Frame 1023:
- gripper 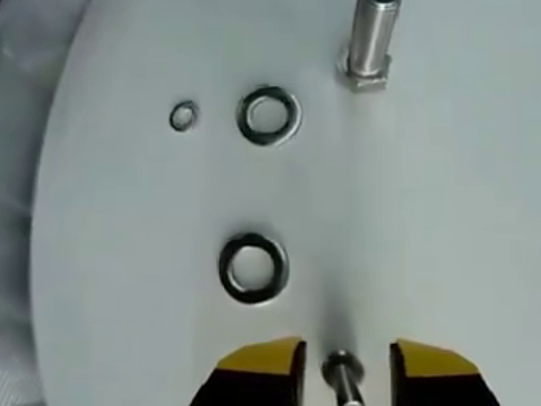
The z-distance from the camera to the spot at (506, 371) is thirteen centimetres.
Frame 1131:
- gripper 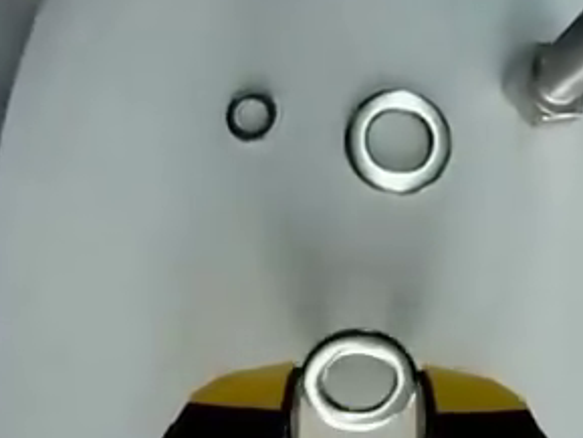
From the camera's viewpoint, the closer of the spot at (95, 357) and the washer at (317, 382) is the washer at (317, 382).
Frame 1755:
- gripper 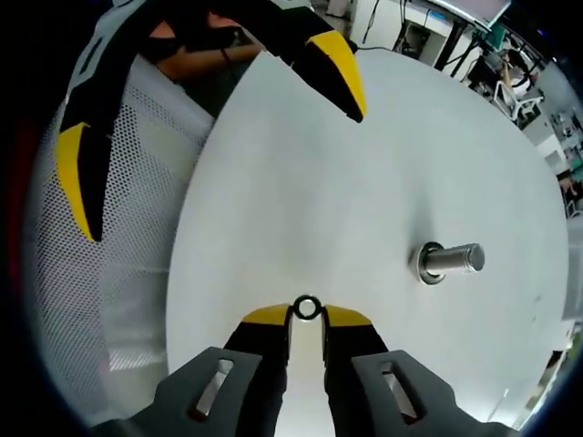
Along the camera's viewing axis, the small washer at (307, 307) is thirteen centimetres out.
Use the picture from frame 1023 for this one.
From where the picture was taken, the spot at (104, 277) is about eighteen centimetres away.
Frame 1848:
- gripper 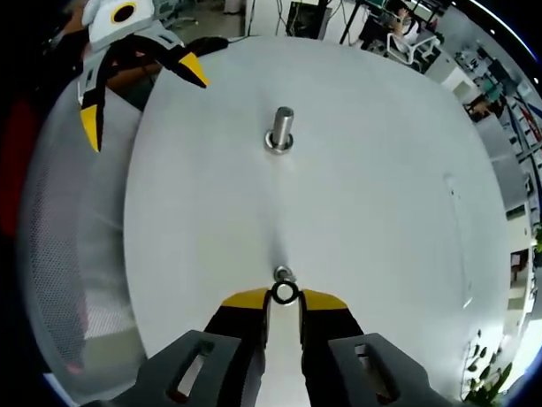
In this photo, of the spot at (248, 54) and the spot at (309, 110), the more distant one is the spot at (248, 54).
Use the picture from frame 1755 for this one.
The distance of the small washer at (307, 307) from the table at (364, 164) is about thirteen centimetres.
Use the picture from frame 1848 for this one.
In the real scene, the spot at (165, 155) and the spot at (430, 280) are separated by forty-four centimetres, point to point.
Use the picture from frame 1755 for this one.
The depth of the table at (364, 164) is sixteen centimetres.
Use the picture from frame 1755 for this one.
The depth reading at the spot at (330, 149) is sixteen centimetres.
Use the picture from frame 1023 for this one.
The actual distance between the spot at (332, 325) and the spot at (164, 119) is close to fifteen centimetres.
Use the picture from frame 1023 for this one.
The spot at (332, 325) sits fifteen centimetres from the camera.
